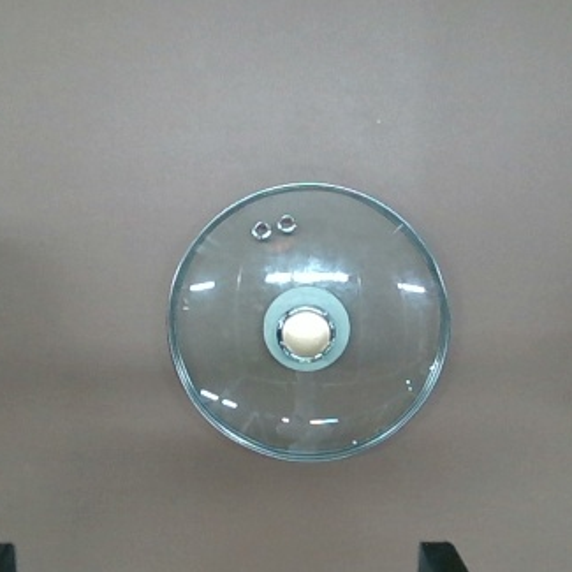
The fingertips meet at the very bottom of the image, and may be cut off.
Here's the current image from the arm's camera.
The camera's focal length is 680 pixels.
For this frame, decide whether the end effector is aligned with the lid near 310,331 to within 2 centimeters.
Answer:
no
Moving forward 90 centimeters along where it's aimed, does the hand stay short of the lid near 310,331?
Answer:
no
